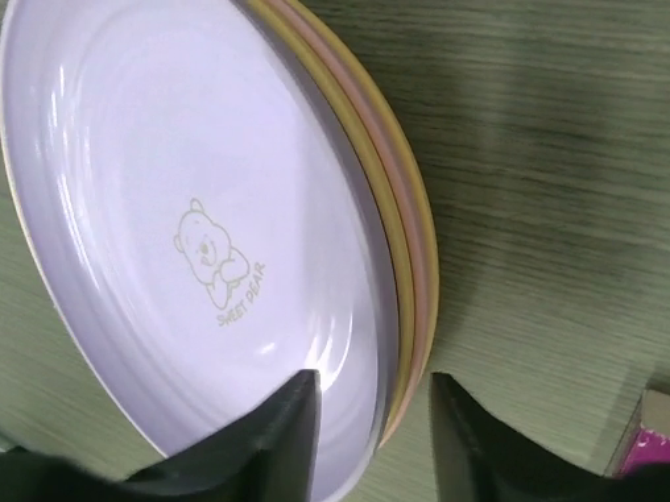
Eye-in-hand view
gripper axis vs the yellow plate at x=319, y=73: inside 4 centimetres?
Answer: no
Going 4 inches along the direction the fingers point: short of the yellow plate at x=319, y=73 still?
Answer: no
